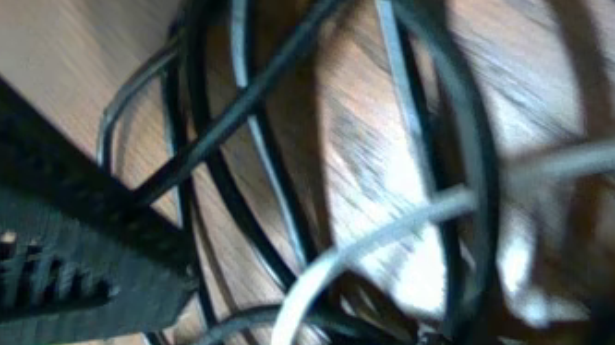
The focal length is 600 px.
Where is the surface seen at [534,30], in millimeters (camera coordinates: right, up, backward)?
(33, 21, -89)

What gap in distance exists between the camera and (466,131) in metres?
0.097

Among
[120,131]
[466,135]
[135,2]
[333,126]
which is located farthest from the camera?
[120,131]

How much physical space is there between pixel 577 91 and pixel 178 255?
0.082m

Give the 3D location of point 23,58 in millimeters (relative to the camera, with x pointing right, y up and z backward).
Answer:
(-105, 42, -217)

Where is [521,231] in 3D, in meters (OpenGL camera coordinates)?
(0.035, -0.010, -0.099)

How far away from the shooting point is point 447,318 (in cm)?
11.3

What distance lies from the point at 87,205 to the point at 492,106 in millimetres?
77

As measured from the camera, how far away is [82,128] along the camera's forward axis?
0.653 feet

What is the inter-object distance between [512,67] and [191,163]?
0.071 metres

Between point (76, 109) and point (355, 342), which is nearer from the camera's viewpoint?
point (355, 342)

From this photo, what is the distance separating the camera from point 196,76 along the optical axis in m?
0.142

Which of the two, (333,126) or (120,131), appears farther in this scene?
(120,131)

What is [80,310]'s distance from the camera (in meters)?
0.119

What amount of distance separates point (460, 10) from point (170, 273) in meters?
0.075

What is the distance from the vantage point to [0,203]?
4.10 inches

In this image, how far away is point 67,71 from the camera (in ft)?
0.643

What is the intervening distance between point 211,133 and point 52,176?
3.4 cm

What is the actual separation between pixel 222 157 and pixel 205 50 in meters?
0.026

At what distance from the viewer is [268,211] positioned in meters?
0.144

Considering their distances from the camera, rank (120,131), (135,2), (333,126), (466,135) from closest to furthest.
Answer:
1. (466,135)
2. (333,126)
3. (135,2)
4. (120,131)

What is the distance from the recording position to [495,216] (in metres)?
0.100

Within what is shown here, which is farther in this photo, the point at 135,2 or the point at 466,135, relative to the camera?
the point at 135,2
